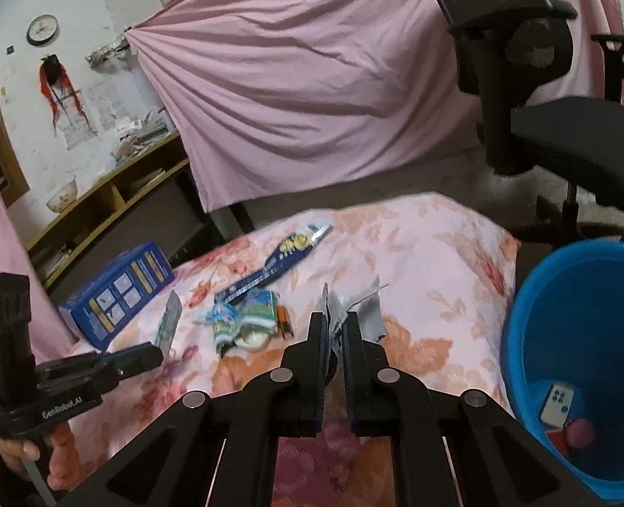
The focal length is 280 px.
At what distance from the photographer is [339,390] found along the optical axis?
0.527 feet

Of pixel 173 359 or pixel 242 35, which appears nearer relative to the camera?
pixel 173 359

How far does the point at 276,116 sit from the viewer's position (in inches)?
38.71

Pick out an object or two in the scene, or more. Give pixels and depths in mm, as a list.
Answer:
- bin (529, 309): 191 mm
- grey face mask (371, 313): 172 mm
- blue box (119, 293): 340 mm

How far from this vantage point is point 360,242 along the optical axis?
281 millimetres

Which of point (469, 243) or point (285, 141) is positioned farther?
point (285, 141)

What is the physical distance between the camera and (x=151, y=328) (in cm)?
29.8

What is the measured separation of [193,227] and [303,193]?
74.1 cm

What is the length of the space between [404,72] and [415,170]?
398 mm

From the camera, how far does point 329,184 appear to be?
1.094 m

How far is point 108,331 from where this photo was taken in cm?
31.3

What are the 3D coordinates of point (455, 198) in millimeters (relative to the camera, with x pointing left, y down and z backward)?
(-579, -221, -1021)

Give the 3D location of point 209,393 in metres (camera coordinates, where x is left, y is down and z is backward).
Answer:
(0.081, 0.109, -0.191)

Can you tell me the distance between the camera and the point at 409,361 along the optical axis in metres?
0.156

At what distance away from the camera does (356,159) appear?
99.5cm

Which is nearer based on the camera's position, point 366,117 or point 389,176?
point 366,117

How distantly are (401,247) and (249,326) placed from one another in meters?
0.150

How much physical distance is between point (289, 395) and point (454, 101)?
973 millimetres
